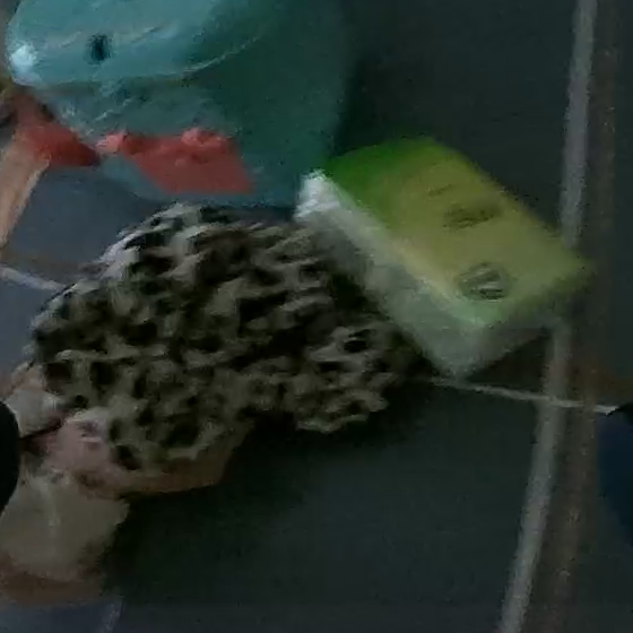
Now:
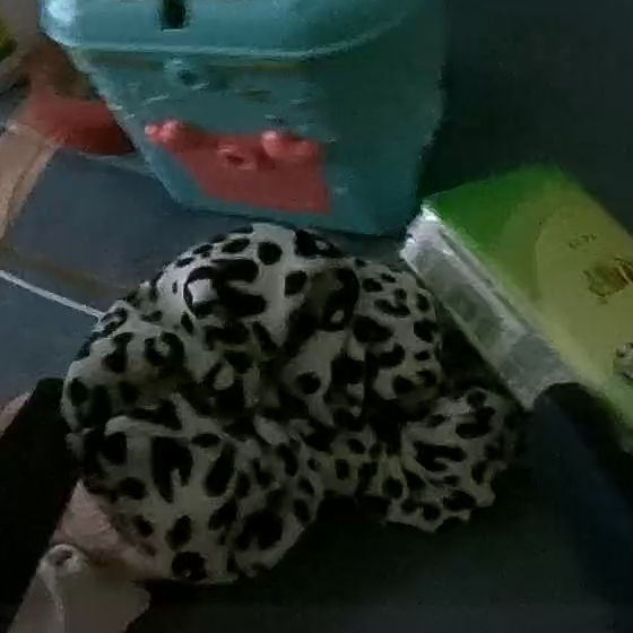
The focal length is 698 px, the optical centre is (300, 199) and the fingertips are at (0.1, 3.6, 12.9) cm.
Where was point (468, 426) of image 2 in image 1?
[353, 344]
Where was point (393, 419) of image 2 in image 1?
[297, 345]
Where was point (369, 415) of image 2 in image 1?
[277, 343]
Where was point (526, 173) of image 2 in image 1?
[399, 139]
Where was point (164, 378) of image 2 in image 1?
[102, 321]
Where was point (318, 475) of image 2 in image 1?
[231, 390]
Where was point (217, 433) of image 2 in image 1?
[138, 355]
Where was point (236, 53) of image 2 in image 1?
[143, 75]
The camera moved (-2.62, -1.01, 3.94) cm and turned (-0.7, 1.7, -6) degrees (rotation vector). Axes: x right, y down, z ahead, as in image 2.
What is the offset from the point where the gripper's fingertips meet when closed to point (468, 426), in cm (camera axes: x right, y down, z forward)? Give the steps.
In image 1: (353, 344)
Lens distortion: noticeable, but triangulation still works here
Corrected for the turn = (353, 344) rotated by (0.7, -1.7, 6) degrees = (317, 339)
Parallax in x = 317 - 468 = -151 px
Pixels from centre = 317 - 300 = 17 px
Depth = (focal length * move right - pixels from centre * move ahead) / parallax = (698 * (-2.62) - 17 * 3.94) / (-151) = (-1828.76 - 66.98) / (-151) = -1895.74 / (-151) = 12.6 cm
Right of the camera ~ 3.2 cm
Down from the camera ~ 4.3 cm
From the fingertips = (right, down, depth) - fingertips = (3.2, 4.3, 12.6) - (0.1, 3.6, 12.9) = (3.1, 0.7, -0.3) cm
Between the fingers? maybe
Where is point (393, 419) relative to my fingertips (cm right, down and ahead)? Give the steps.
In image 1: (297, 345)
Lens distortion: small
Corrected for the turn = (297, 345) rotated by (0.7, -1.7, 6) degrees = (262, 334)
Parallax in x = 262 - 393 = -131 px
Pixels from centre = 262 - 300 = -38 px
Depth = (focal length * move right - pixels from centre * move ahead) / parallax = (698 * (-2.62) - (-38) * 3.94) / (-131) = (-1828.76 - (-149.72)) / (-131) = -1679.04 / (-131) = 12.8 cm
Right of the camera ~ 1.8 cm
Down from the camera ~ 4.2 cm
From the fingertips = (right, down, depth) - fingertips = (1.8, 4.2, 12.8) - (0.1, 3.6, 12.9) = (1.7, 0.6, -0.1) cm
Between the fingers? yes
